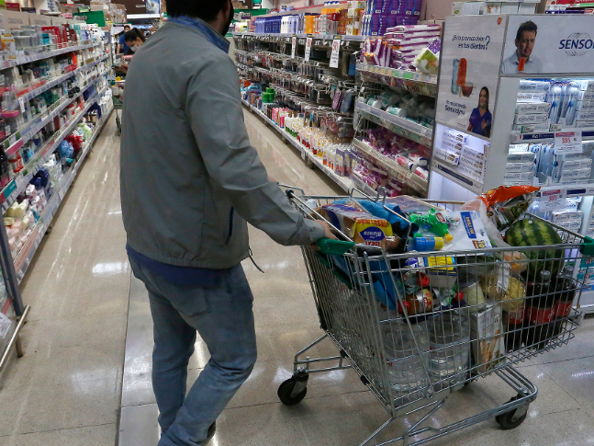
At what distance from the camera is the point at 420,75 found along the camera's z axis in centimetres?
365

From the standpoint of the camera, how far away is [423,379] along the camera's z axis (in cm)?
197

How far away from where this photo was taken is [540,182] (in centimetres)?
305

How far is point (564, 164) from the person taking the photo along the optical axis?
120 inches

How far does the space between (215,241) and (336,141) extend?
4784mm

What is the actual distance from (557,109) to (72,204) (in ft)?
15.6

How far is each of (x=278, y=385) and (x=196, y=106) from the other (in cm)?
174

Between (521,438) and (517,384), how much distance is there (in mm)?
227

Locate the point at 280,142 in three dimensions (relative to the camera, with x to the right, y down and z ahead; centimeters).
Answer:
(-31, -139, 889)

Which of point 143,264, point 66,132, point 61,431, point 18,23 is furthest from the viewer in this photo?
point 66,132

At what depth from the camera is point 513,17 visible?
2647mm

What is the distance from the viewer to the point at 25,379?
8.74ft

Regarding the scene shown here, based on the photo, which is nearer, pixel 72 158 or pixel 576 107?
pixel 576 107

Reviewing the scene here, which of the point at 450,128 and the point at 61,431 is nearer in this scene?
the point at 61,431

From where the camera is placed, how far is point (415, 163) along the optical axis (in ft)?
13.0

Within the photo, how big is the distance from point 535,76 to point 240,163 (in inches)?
77.5

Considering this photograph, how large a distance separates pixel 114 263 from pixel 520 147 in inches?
120

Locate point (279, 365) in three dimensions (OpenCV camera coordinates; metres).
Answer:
(-0.11, 0.79, 2.86)

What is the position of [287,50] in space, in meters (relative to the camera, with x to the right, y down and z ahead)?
(-0.19, -3.02, 9.05)

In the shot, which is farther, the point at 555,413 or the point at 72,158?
the point at 72,158

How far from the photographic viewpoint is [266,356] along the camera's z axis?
9.63 ft

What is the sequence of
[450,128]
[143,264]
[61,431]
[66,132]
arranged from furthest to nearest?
[66,132] → [450,128] → [61,431] → [143,264]

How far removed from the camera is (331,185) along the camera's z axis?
642 centimetres
